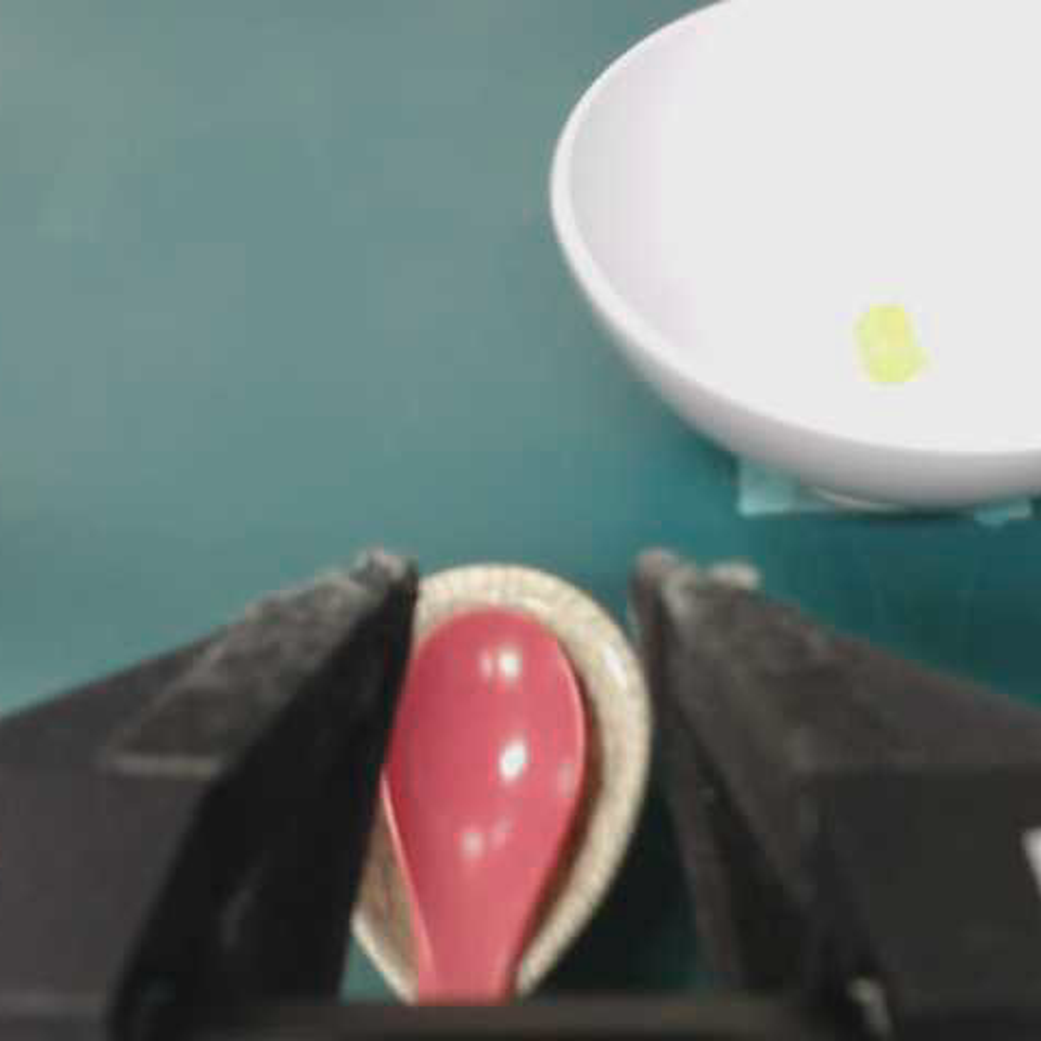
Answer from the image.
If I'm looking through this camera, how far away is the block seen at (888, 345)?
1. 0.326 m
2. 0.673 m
1

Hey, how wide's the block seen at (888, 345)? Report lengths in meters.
0.014 m

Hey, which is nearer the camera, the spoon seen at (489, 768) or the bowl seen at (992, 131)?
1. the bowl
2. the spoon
2

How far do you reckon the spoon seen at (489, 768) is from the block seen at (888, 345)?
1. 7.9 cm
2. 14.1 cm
2

